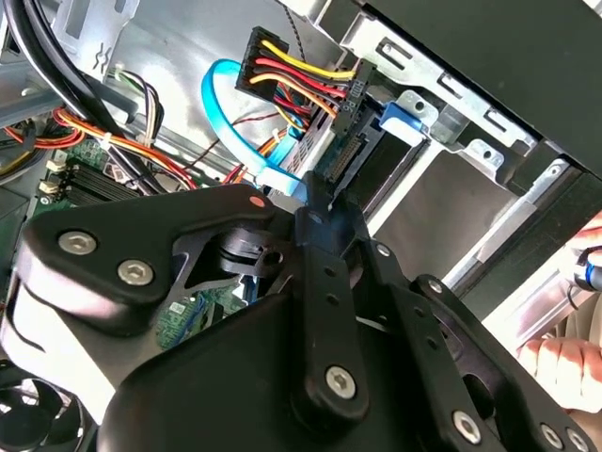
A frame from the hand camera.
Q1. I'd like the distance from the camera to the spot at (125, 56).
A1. 10.7 inches.

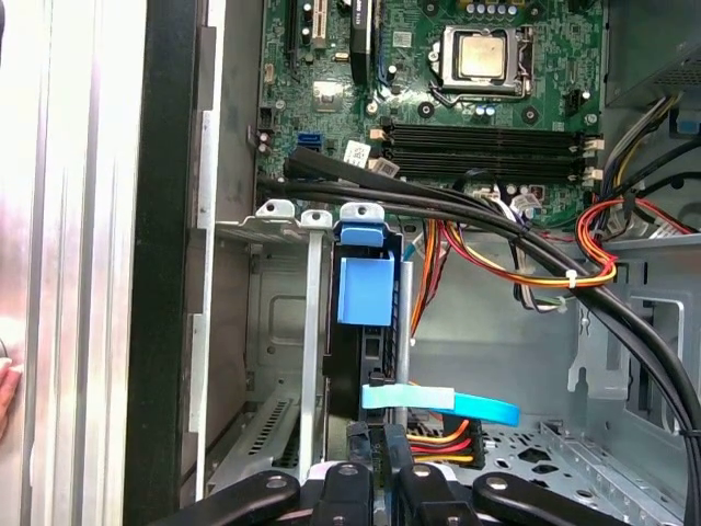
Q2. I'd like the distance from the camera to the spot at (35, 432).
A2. 13.0 inches.

